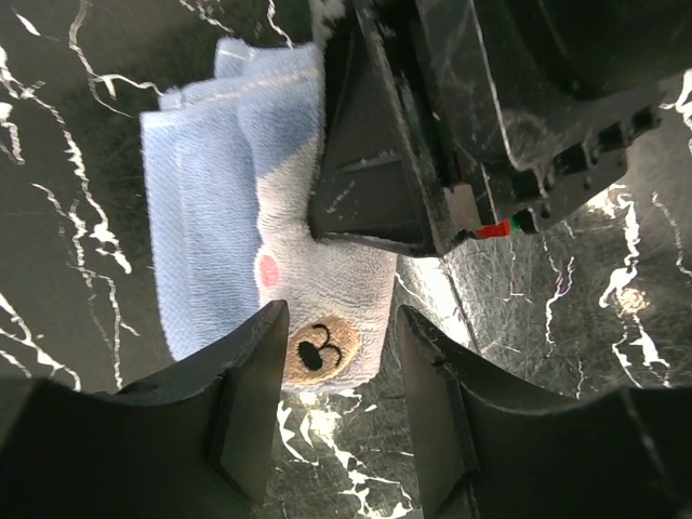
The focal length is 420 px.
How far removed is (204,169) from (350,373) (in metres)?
0.105

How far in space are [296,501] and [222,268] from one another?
132mm

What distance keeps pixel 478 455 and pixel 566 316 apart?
0.164 m

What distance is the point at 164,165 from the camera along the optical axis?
0.179m

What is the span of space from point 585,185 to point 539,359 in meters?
0.135

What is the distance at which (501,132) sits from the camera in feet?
0.225

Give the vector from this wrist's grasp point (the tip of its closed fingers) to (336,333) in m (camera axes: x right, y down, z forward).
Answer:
(-0.002, 0.008, 0.013)

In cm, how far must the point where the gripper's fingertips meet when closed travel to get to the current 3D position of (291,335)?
2.4

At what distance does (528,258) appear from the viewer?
0.650 ft

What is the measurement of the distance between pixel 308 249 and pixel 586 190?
9.6 cm

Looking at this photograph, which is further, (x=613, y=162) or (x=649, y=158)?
(x=649, y=158)

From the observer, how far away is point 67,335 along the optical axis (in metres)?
0.208

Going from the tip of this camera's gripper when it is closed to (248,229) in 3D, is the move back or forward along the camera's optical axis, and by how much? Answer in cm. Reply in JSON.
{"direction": "forward", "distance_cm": 3.1}

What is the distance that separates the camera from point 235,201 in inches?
7.02

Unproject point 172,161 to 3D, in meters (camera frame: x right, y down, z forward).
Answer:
(-0.075, -0.044, 0.179)

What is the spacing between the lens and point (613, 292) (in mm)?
200

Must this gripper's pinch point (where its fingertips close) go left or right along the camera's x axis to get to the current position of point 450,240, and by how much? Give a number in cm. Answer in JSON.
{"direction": "right", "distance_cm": 2.5}

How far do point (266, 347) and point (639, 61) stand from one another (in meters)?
0.101

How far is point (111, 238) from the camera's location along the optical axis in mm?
200

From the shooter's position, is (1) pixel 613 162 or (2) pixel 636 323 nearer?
(1) pixel 613 162

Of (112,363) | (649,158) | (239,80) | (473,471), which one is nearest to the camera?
(473,471)

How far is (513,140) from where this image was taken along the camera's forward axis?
0.229 feet

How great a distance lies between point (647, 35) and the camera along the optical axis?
63 millimetres

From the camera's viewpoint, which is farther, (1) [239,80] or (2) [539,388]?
(1) [239,80]

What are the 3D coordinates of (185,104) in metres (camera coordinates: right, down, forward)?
(-0.068, -0.067, 0.175)

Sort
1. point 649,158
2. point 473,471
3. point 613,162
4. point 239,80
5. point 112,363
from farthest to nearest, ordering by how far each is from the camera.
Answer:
point 112,363
point 649,158
point 239,80
point 613,162
point 473,471

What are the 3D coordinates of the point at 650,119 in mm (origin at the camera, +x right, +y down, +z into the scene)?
(78, -37, 107)
